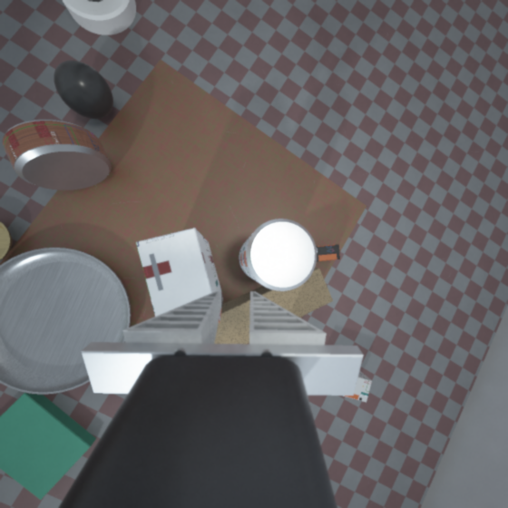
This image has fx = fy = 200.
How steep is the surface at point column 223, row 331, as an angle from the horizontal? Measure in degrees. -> approximately 0°
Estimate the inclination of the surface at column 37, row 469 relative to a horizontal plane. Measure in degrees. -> approximately 0°
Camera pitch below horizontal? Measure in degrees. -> approximately 82°
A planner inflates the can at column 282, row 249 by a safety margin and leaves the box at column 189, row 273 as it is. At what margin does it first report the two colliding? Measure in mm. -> approximately 36 millimeters
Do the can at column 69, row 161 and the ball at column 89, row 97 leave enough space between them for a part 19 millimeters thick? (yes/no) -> yes
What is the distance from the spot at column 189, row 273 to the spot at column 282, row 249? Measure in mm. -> approximately 83 millimeters
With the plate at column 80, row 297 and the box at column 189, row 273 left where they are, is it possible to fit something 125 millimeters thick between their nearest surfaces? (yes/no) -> no
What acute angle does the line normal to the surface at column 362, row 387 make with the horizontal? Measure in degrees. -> approximately 90°
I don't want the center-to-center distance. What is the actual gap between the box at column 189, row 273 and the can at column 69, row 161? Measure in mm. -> approximately 125 millimeters
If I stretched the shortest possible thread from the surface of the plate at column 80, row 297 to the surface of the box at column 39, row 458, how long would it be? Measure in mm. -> approximately 7 millimeters
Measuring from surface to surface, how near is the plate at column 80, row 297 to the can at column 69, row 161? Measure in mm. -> approximately 70 millimeters
